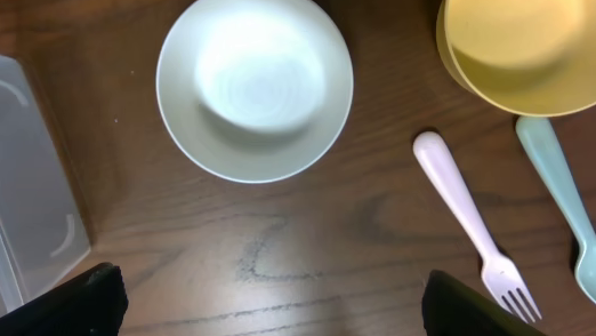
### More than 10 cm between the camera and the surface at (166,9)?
yes

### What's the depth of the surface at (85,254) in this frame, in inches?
The camera is 11.2 in from the surface at (85,254).

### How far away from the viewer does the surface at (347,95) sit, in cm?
22.7 cm from the camera.

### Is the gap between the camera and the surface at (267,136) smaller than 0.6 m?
yes

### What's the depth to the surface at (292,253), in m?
Depth: 0.289 m.

